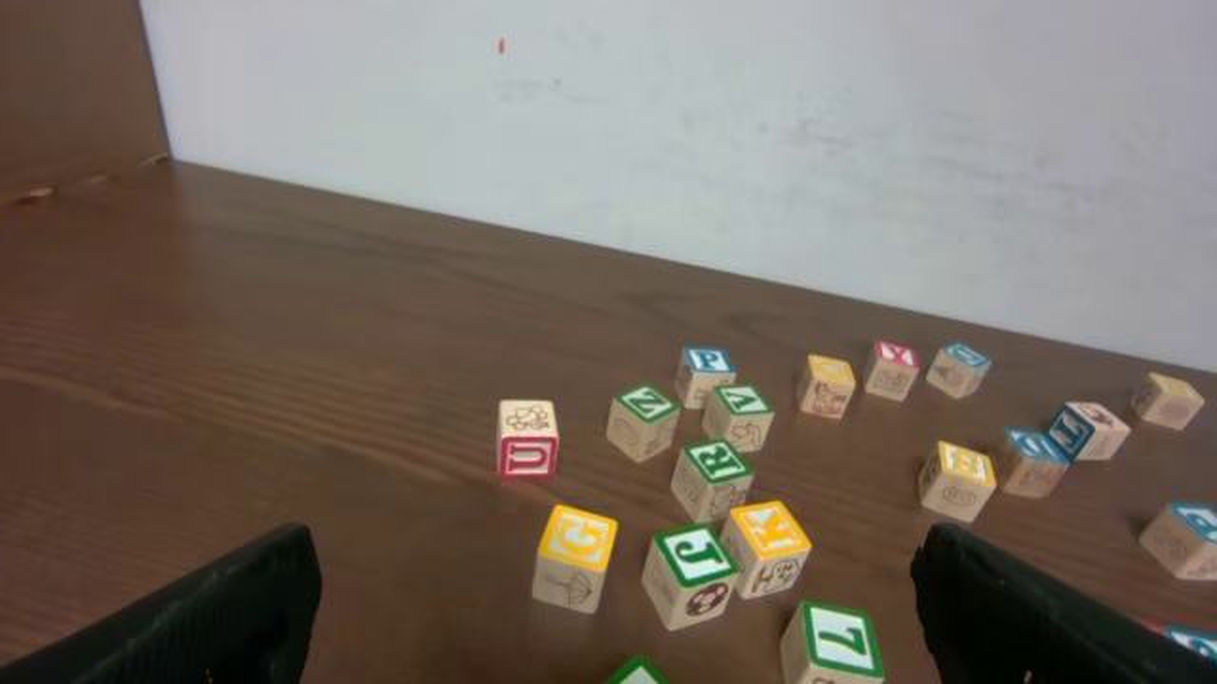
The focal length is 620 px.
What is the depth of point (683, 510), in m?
0.33
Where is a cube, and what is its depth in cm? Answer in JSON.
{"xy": [767, 542], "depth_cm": 28.4}
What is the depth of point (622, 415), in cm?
35.6
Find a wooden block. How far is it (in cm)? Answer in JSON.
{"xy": [643, 411], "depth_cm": 35.2}
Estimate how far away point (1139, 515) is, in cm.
38.9
